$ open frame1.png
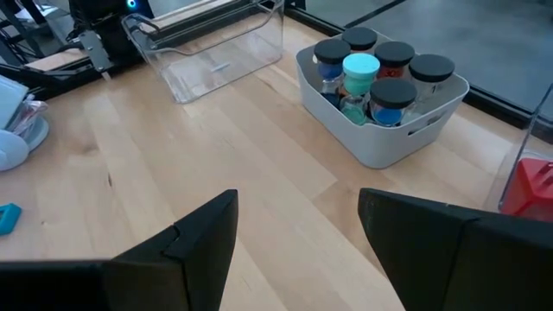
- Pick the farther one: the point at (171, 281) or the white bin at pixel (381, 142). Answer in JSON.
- {"answer": "white bin at pixel (381, 142)"}
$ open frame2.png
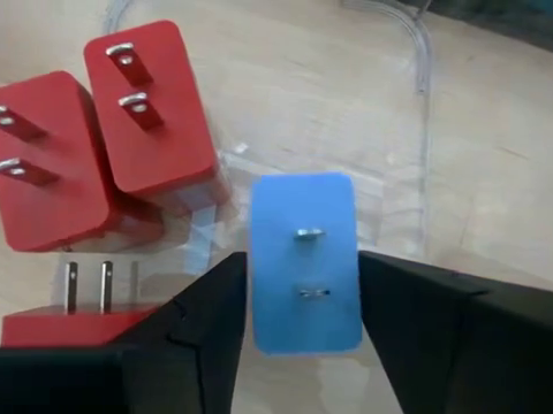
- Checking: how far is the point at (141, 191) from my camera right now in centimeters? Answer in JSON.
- {"answer_cm": 9.9}
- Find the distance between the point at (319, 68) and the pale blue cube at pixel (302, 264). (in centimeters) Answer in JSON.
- {"answer_cm": 10.7}
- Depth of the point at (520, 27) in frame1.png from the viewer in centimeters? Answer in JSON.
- {"answer_cm": 206.3}
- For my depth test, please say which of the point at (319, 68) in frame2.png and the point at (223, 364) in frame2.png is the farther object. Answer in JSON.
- {"answer": "point at (319, 68) in frame2.png"}
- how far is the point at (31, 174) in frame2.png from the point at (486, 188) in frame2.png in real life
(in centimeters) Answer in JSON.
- {"answer_cm": 16.5}
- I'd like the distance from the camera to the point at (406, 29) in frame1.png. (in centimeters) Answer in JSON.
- {"answer_cm": 219.7}
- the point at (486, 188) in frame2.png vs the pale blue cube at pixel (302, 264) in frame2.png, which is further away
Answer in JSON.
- {"answer": "point at (486, 188) in frame2.png"}
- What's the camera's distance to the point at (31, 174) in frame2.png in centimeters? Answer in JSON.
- {"answer_cm": 8.9}
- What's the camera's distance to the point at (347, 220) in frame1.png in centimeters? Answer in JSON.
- {"answer_cm": 31.5}
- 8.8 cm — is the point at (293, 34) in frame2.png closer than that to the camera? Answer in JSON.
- {"answer": false}
